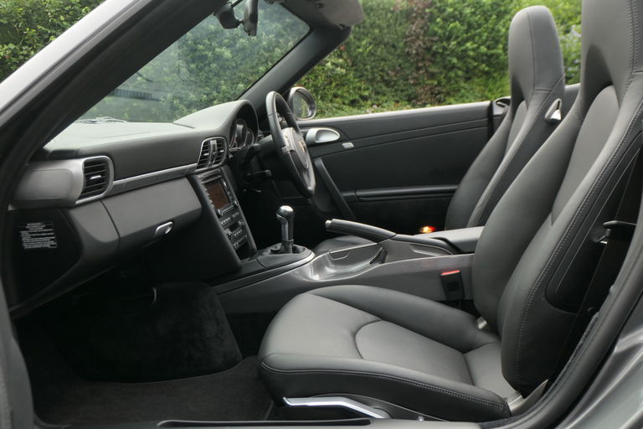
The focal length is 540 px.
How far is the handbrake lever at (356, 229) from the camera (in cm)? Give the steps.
Opposite edges: (325, 221), (393, 237)
Physical size: about 19.3 cm
Size in pixels = sqrt((393 - 325)^2 + (237 - 221)^2) = 70 px
Depth = focal length * physical size / size in pixels = 540 * 19.3 / 70 = 148.9 cm
